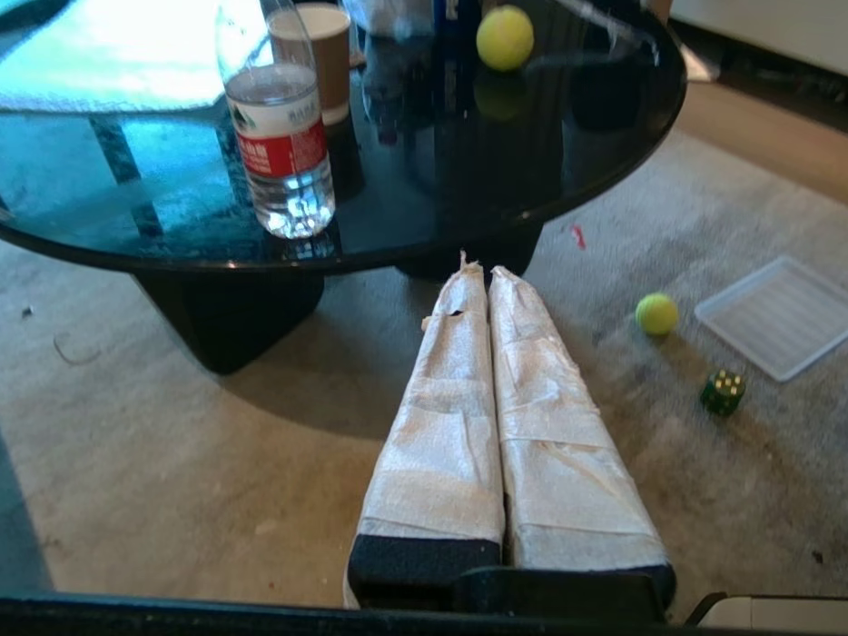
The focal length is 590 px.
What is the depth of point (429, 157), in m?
0.571
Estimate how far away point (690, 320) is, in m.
1.028
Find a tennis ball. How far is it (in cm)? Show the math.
Position in the image: (507, 28)
Opposite edges: (477, 38), (533, 38)
Span in pixels = 533 − 477 = 56 px
Real span ≈ 6.4 cm
Distance = focal length × real span / span in pixels = 590 × 6.4 / 56 = 67.4 cm
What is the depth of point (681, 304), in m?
1.053
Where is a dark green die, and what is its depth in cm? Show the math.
Position in the image: (721, 396)
Opposite edges: (713, 413), (732, 373)
Span in pixels = √((732 − 713)² + (413 − 373)²) = 44 px
Real span ≈ 6.7 cm
Distance = focal length × real span / span in pixels = 590 × 6.7 / 44 = 89.8 cm
